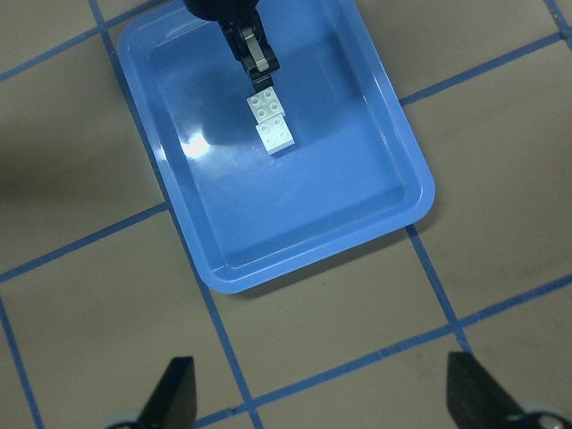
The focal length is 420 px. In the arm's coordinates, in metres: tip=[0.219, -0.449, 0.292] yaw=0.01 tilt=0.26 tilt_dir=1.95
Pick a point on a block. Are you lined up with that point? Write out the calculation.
Block: pixel (274, 134)
Spot straight below the gripper: (328, 303)
Gap right in the image: about -0.051 m
Gap up in the image: about 0.186 m
Image right, in the arm's axes = (cos(yaw), sin(yaw)) = (cos(0.01), sin(0.01)) = (1.000, 0.010)
Image up, in the arm's axes = (-sin(yaw), cos(yaw)) = (-0.010, 1.000)
Move = gap right * image right + gap up * image up = -0.051 * (1.000, 0.010) + 0.186 * (-0.010, 1.000) = (-0.053, 0.185) m
Target = tip + move = (0.219, -0.449) + (-0.053, 0.185) = (0.166, -0.264) m
Length of the move = sqrt((-0.053)^2 + 0.185^2) = 0.192 m
Lined up (within 0.02 m)? 0.192 >= 0.02, so no
